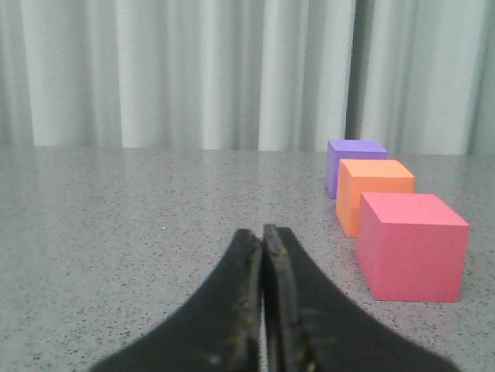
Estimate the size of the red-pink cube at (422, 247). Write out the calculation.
Physical size: about 8.1 cm
Opposite edges: (357, 245), (466, 249)
Apparent size = sqrt((466 - 357)^2 + (249 - 245)^2) = 109 px
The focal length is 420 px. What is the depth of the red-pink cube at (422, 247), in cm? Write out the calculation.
Depth = focal length * physical size / apparent size = 420 * 8.1 / 109 = 31.2 cm
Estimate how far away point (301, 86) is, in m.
0.72
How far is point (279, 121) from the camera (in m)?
0.72
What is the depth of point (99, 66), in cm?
71.9
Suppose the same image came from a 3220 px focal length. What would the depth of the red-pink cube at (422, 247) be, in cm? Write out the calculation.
Depth = focal length * physical size / apparent size = 3220 * 8.1 / 109 = 239.3 cm
